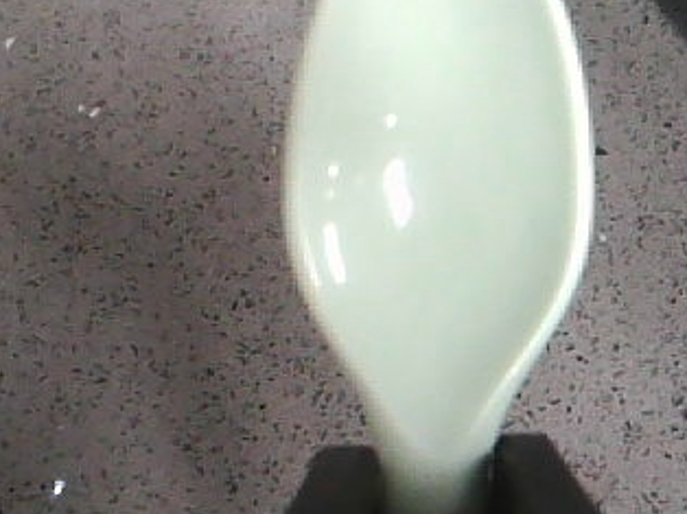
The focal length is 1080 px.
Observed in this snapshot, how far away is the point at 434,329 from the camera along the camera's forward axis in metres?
0.119

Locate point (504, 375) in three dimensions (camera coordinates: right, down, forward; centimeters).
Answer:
(1.7, 1.3, 11.6)

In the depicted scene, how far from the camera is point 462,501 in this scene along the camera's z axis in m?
0.111

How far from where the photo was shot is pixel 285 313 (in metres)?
0.310

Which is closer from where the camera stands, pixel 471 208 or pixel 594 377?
pixel 471 208

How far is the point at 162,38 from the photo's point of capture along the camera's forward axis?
0.348 metres

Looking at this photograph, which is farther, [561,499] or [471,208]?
[471,208]

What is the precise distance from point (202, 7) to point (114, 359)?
11.9 centimetres

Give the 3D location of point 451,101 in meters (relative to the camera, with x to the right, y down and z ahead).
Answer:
(0.012, -0.018, 0.122)

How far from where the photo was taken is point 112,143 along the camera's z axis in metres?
0.335

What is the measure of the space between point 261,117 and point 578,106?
0.728 ft

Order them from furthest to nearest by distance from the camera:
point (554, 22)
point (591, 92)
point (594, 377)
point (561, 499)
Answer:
point (591, 92), point (594, 377), point (554, 22), point (561, 499)

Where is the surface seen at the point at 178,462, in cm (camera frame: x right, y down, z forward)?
(-4.4, 5.6, 29.7)

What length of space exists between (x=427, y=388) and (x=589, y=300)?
198 mm

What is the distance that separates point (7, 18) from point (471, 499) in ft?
0.953

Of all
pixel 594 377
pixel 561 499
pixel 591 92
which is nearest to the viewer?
pixel 561 499

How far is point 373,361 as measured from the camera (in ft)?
0.395

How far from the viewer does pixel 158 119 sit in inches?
13.27

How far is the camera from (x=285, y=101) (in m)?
0.336

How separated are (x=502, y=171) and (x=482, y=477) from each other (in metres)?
0.034

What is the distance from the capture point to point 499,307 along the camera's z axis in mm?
118

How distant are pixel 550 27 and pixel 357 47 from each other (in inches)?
0.87

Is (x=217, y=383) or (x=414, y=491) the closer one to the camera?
(x=414, y=491)
